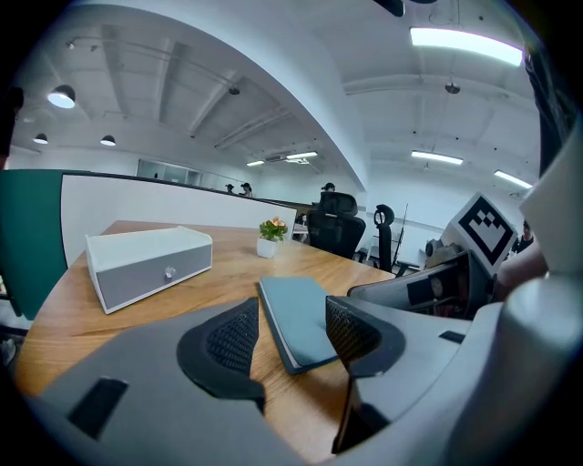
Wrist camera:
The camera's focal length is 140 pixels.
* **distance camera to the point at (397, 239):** 3.45 m
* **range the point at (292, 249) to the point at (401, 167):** 4.85 m
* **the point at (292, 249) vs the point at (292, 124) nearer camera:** the point at (292, 249)
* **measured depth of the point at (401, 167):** 3.40 m
